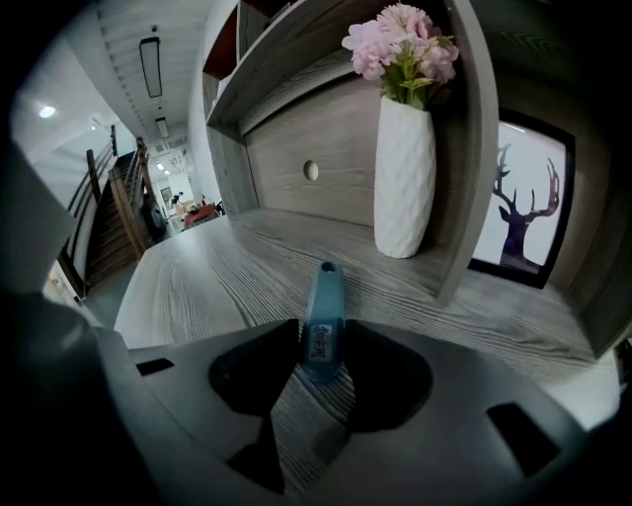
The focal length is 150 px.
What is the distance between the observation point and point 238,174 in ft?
1.537

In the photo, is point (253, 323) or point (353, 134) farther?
point (353, 134)

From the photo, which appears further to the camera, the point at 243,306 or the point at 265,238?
the point at 265,238

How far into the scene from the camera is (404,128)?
0.114 meters

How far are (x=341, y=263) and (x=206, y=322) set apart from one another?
16.9cm

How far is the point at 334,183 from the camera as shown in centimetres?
30.0

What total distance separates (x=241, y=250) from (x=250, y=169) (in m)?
0.410

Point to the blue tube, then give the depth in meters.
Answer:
(323,315), 0.107 meters

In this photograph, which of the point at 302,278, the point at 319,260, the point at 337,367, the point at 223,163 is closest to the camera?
the point at 337,367

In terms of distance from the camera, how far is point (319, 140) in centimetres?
27.3

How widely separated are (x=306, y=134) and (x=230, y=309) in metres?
0.360

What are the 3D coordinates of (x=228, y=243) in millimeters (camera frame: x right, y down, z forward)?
(-191, -10, 282)

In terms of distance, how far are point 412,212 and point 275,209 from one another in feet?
1.436

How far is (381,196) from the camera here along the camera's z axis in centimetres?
16.7

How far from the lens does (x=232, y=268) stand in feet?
0.664

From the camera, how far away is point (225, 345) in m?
0.057

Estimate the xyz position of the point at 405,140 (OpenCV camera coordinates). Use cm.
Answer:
(8.9, -11.1, 11.9)

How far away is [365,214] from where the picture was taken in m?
0.283
